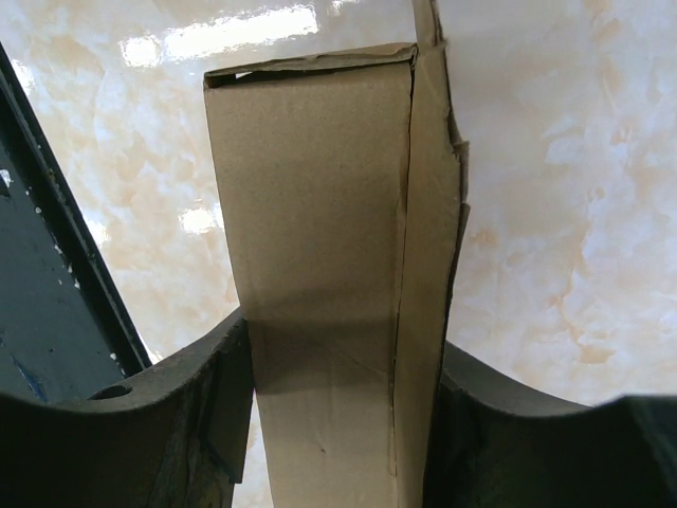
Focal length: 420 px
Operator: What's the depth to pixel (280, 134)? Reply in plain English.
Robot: 10 cm or so.
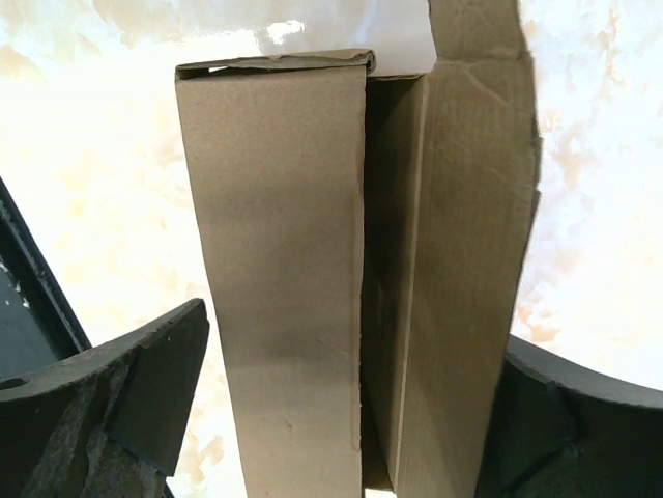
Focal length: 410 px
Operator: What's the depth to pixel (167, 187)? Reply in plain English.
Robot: 20 cm or so.
